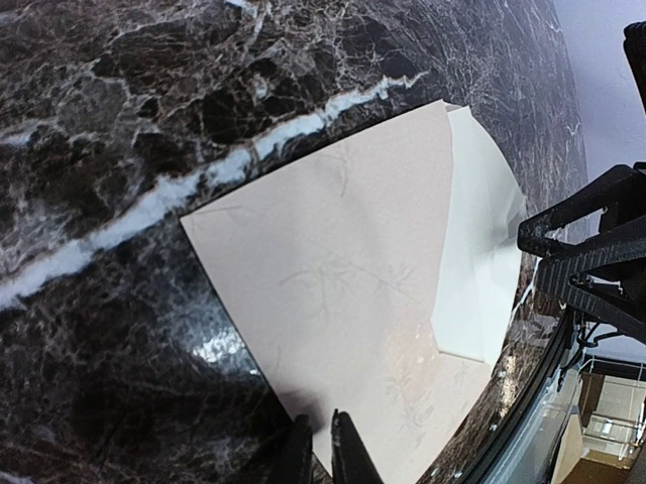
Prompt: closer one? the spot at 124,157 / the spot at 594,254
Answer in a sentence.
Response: It looks like the spot at 124,157 is nearer.

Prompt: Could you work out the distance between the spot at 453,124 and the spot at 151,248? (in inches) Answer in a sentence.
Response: I'd say 5.2 inches.

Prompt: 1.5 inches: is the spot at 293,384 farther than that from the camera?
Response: yes

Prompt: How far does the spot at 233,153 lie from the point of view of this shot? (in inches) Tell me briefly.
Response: About 3.1 inches from the camera.

